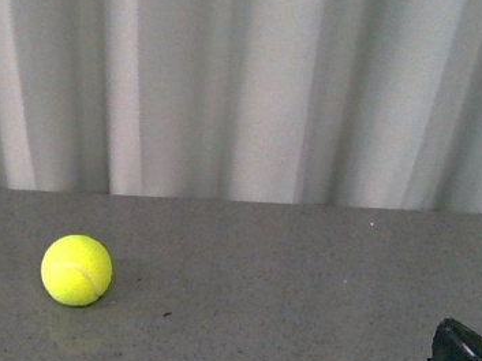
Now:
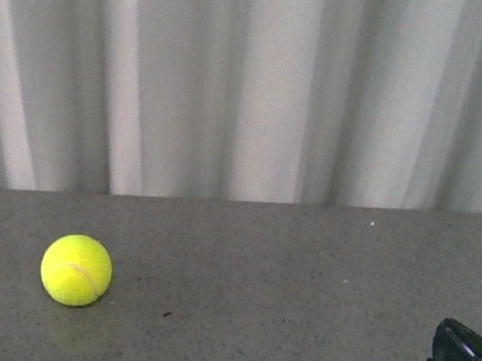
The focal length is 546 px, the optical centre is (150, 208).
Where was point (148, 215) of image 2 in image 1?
[148, 215]
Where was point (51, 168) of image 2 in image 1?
[51, 169]
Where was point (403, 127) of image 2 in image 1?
[403, 128]
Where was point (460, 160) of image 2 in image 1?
[460, 161]
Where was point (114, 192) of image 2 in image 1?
[113, 192]
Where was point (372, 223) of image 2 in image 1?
[371, 224]
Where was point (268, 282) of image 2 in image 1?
[268, 282]
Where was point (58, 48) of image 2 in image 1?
[58, 48]
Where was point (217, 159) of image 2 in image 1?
[217, 159]
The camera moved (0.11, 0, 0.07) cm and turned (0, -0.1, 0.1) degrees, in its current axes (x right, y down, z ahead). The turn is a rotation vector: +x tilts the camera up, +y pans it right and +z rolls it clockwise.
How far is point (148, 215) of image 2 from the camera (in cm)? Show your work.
Match in image 1: (148, 215)
Lens distortion: small
Corrected for the turn = (148, 215) rotated by (0, 0.1, -0.1) degrees = (149, 215)
Shift in x = 149 − 148 = 1 px, too small to triangulate
Depth ≈ 68.5 cm
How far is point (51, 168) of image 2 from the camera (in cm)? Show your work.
Match in image 1: (51, 169)
Lens distortion: small
Corrected for the turn = (51, 169) rotated by (0, 0.1, -0.1) degrees = (52, 169)
Shift in x = 52 − 51 = 1 px, too small to triangulate
Depth ≈ 72.9 cm
